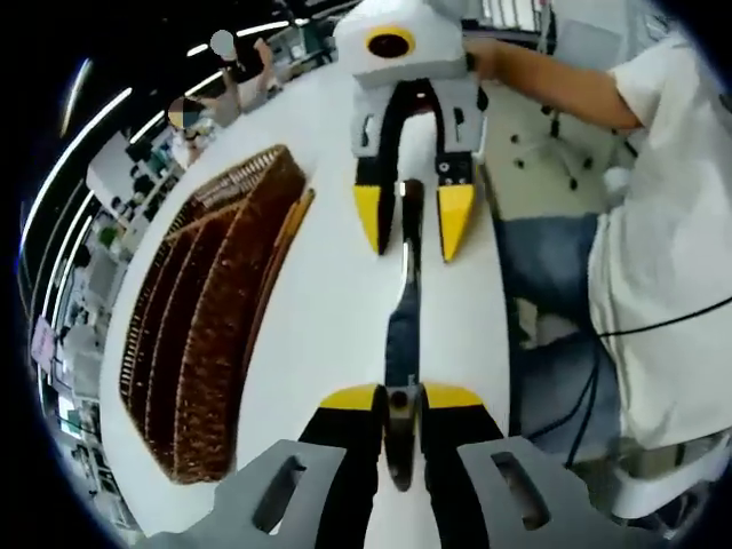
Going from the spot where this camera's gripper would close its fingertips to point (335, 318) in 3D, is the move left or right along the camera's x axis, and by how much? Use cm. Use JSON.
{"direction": "left", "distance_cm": 3.3}

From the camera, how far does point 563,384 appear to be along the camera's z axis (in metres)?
0.243

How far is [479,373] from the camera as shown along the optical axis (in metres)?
0.117

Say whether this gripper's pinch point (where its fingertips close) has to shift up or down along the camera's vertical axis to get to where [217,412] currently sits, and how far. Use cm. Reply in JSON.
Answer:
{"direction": "down", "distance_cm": 5.0}

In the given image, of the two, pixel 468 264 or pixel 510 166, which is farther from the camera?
pixel 510 166

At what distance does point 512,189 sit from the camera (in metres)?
1.091

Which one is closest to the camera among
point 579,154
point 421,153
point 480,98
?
point 480,98

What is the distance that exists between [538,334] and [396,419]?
1.217ft

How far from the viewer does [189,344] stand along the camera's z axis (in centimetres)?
12.2

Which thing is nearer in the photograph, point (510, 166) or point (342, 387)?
point (342, 387)

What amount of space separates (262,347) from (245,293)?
0.159 ft

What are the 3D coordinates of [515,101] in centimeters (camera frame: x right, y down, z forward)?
(118.2, -169.5, 156.3)

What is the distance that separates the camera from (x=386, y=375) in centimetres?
12.8

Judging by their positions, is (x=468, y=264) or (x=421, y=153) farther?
(x=421, y=153)

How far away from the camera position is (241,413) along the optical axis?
0.470ft

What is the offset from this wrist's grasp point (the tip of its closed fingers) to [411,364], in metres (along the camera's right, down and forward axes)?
(0.015, -0.005, 0.004)

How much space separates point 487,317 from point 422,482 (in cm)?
10.2

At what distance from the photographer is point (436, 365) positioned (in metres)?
0.127

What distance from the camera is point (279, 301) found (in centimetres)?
18.2

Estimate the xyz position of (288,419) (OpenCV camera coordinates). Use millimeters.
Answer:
(-67, 92, 133)

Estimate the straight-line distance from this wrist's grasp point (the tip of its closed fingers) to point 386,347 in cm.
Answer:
1.8

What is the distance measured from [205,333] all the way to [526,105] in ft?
8.253

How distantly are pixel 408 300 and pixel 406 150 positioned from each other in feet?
0.573

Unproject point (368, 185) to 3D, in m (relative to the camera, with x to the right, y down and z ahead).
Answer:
(-0.013, -0.064, 0.151)

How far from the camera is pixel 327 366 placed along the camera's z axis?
0.144 metres

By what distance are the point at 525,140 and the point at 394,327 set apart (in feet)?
5.739

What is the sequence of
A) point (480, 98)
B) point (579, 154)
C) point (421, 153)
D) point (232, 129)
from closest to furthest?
1. point (480, 98)
2. point (421, 153)
3. point (232, 129)
4. point (579, 154)
